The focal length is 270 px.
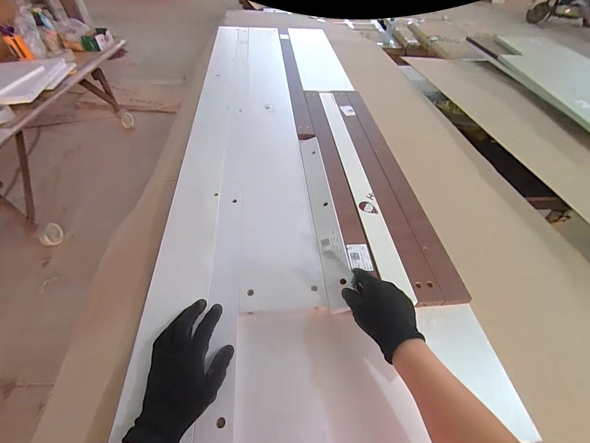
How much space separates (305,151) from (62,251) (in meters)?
1.605

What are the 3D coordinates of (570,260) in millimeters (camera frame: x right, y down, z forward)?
(625, 89, 614)

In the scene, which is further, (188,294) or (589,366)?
(589,366)

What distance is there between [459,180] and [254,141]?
2.123ft

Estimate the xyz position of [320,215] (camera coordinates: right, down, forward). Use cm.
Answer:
(5.3, -1.2, 57.4)

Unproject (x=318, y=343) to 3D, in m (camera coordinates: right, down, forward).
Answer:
(0.037, 0.193, 0.430)

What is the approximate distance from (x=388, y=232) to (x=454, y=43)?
1.736 meters

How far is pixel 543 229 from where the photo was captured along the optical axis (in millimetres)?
675

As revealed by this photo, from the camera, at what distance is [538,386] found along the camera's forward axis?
0.653 metres

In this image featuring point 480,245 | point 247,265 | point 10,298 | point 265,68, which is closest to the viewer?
point 247,265

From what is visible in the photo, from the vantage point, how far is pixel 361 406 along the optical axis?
379 mm

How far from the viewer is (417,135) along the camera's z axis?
0.985 meters

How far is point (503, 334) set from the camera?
2.390ft

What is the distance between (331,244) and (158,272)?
1.028 feet

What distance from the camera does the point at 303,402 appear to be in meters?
0.388

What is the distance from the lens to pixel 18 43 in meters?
1.531

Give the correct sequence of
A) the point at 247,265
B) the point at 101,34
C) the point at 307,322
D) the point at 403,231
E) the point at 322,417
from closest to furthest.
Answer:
the point at 322,417
the point at 307,322
the point at 247,265
the point at 403,231
the point at 101,34

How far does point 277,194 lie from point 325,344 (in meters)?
0.334

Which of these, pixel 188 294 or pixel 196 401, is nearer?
pixel 196 401

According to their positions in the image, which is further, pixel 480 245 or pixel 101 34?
pixel 101 34

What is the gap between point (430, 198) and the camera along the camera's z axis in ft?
3.106

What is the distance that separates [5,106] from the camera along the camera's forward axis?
4.270 ft

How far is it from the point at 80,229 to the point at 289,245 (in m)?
1.693
